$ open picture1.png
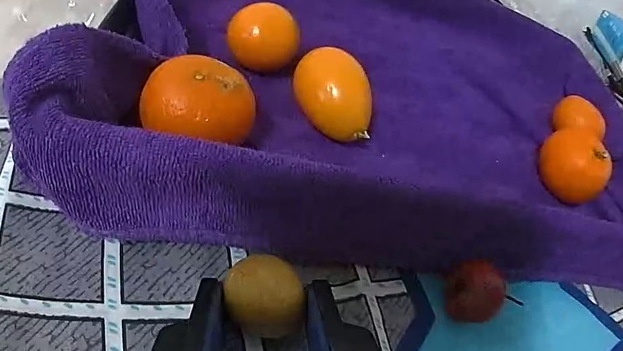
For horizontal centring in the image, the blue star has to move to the left.
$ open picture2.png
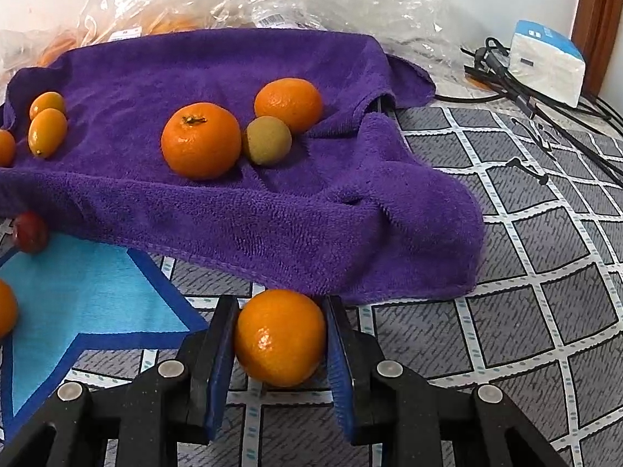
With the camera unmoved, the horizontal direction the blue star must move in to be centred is right.
